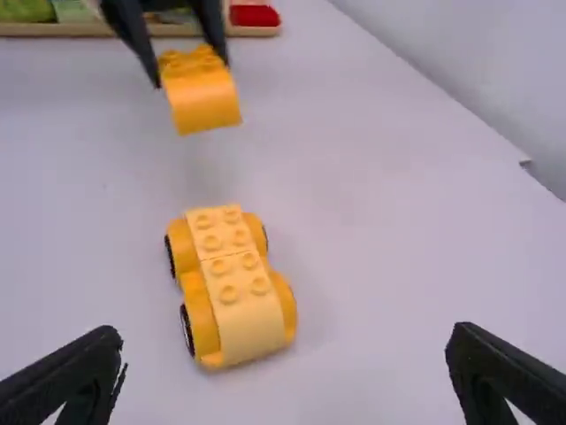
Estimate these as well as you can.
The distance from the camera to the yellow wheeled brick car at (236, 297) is 17.6 cm.
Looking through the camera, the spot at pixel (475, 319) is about 24.1 cm away.
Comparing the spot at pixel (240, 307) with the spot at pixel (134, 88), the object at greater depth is the spot at pixel (134, 88).
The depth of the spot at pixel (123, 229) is 23.8 cm.
